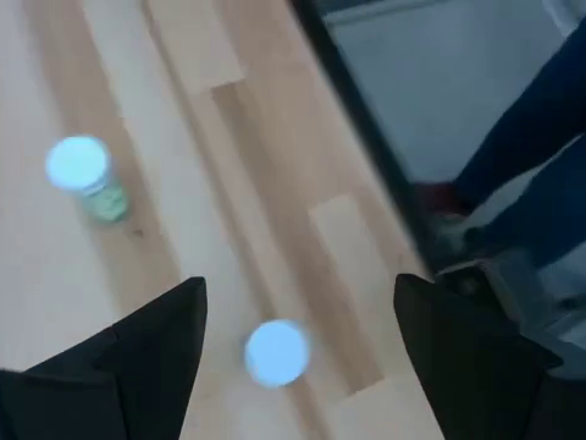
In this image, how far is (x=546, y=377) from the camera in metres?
0.058

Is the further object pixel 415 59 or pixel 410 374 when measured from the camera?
pixel 415 59

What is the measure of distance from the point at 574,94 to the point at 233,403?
814mm

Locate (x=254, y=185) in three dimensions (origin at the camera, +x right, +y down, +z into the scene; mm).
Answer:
(-25, -22, 253)

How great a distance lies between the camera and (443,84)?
1.342 meters

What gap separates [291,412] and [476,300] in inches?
4.68

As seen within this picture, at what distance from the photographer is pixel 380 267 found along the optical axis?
0.254 m

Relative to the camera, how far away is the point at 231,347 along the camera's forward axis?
0.221 m

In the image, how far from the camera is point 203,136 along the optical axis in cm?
25.5

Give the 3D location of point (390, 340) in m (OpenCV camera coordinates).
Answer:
(0.058, 0.073, 0.242)

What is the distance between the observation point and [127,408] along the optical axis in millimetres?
59

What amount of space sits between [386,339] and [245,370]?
86 millimetres

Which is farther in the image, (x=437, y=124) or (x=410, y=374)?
(x=437, y=124)

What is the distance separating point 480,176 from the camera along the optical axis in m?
1.056

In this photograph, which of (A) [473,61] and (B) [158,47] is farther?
(A) [473,61]

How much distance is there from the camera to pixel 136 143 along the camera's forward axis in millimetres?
244

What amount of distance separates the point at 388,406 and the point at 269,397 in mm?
70

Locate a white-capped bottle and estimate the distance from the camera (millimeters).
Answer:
(277, 352), 165 millimeters
